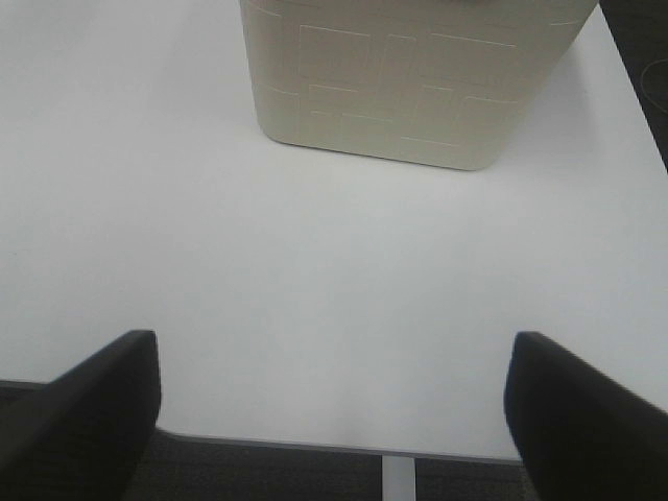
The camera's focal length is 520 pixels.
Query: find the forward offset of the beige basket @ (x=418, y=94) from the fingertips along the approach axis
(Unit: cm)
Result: 29.3
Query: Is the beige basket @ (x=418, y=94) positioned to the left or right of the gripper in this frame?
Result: right
